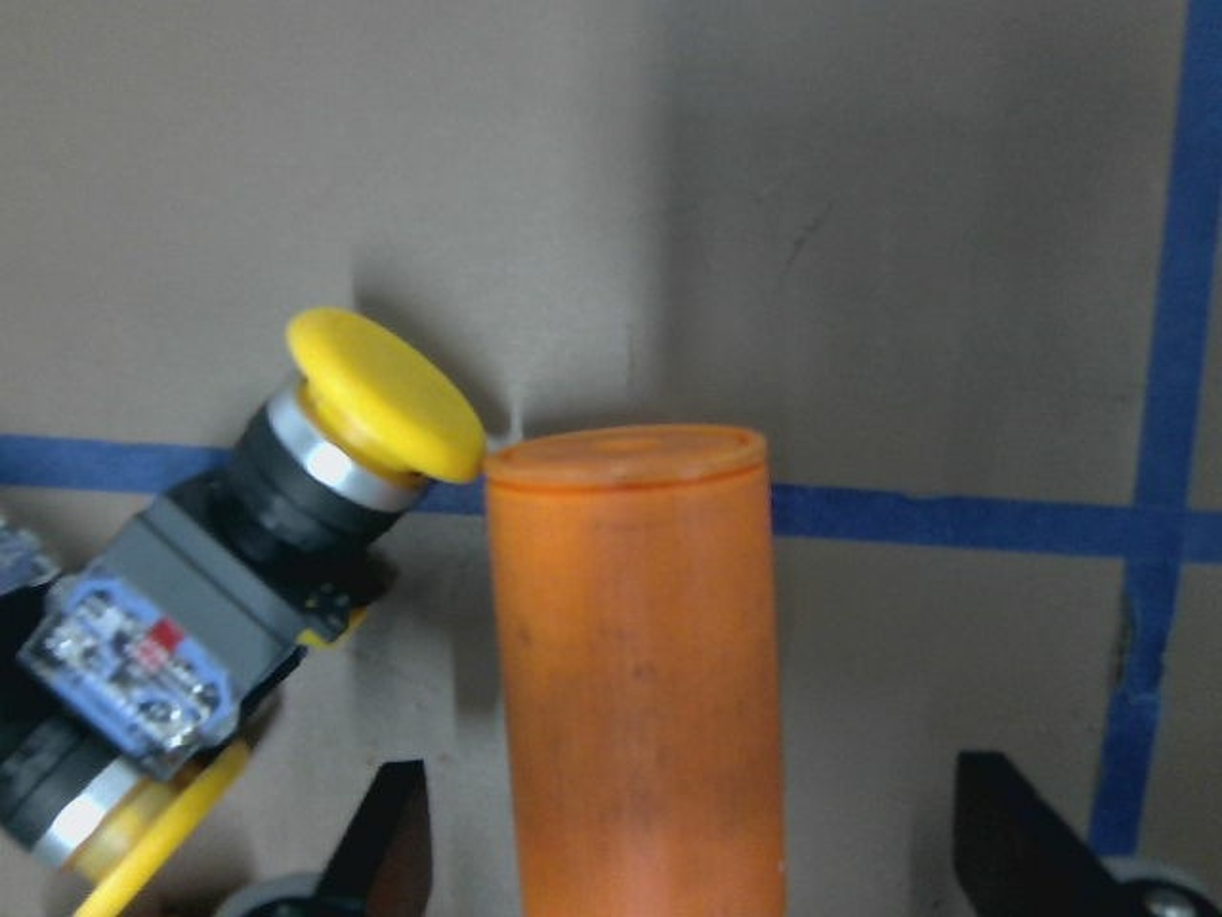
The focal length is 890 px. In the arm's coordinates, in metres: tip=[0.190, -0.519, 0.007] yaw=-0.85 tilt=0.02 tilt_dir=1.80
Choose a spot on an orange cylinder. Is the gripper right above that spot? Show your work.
Orange cylinder: pixel (631, 533)
Going straight down, the gripper lands at: (685, 779)
Error right in the picture ≈ -0.008 m
Error up in the picture ≈ 0.051 m
Picture right, in the arm's axes = (cos(yaw), sin(yaw)) = (cos(-0.85), sin(-0.85)) = (0.660, -0.751)
Picture up, in the arm's axes = (-sin(yaw), cos(yaw)) = (0.751, 0.660)
Move = error right × picture right + error up × picture up = -0.008 × (0.660, -0.751) + 0.051 × (0.751, 0.660) = (0.033, 0.040) m
Target = tip + move = (0.190, -0.519) + (0.033, 0.040) = (0.223, -0.479) m
Distance to move = √(0.033² + 0.040²) = 0.052 m
Lined up (within 0.02 m)? 0.052 ≥ 0.02, so no
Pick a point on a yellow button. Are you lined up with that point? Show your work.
Yellow button: pixel (375, 392)
Going straight down, the gripper lands at: (685, 779)
Error right in the picture ≈ -0.046 m
Error up in the picture ≈ 0.071 m
Picture right, in the arm's axes = (cos(yaw), sin(yaw)) = (cos(-0.85), sin(-0.85)) = (0.660, -0.751)
Picture up, in the arm's axes = (-sin(yaw), cos(yaw)) = (0.751, 0.660)
Move = error right × picture right + error up × picture up = -0.046 × (0.660, -0.751) + 0.071 × (0.751, 0.660) = (0.023, 0.081) m
Target = tip + move = (0.190, -0.519) + (0.023, 0.081) = (0.213, -0.438) m
Distance to move = √(0.023² + 0.081²) = 0.084 m
Lined up (within 0.02 m)? 0.084 ≥ 0.02, so no
